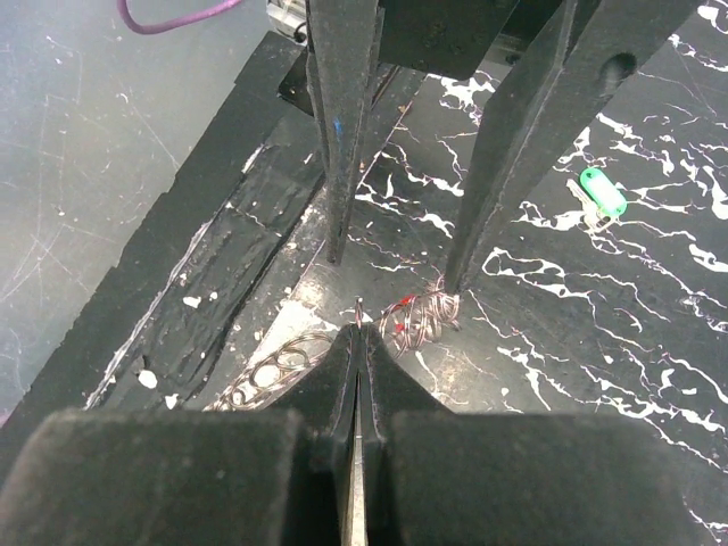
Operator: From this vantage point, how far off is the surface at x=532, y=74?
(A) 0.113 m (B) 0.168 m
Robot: A
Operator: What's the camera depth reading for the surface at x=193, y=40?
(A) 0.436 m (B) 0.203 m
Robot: A
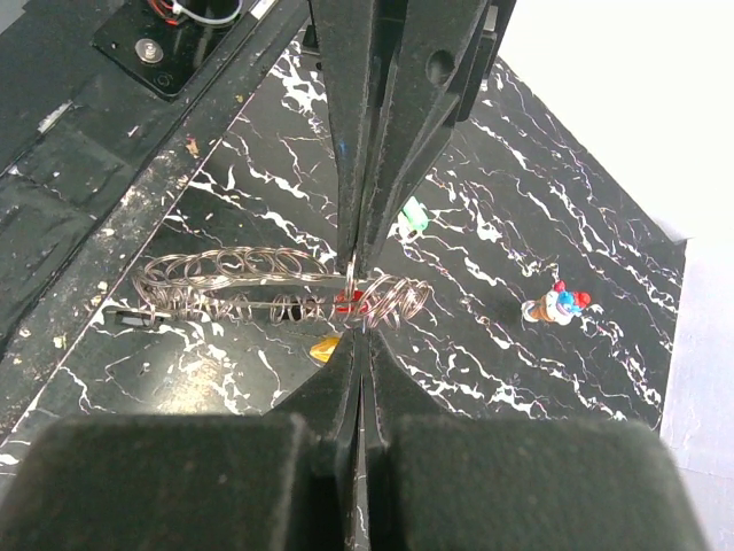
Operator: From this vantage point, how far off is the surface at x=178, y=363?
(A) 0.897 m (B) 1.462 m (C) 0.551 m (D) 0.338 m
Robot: D
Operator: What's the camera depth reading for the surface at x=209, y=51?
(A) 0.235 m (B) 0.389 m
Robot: B
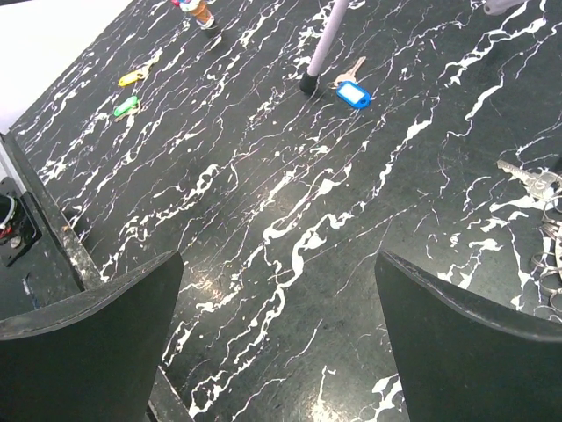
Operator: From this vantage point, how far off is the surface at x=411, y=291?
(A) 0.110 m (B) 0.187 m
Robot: A
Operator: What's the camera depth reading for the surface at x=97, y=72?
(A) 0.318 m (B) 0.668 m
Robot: B
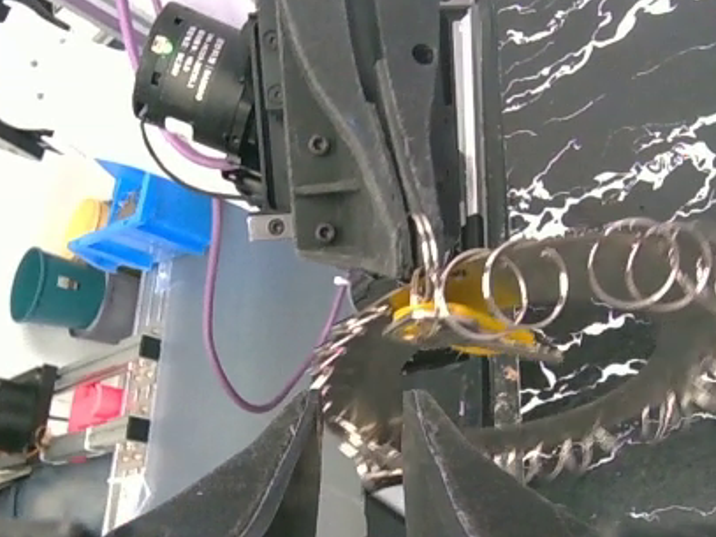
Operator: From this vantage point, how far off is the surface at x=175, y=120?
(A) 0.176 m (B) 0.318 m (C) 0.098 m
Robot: B
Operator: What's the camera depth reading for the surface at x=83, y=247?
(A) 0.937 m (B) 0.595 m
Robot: A
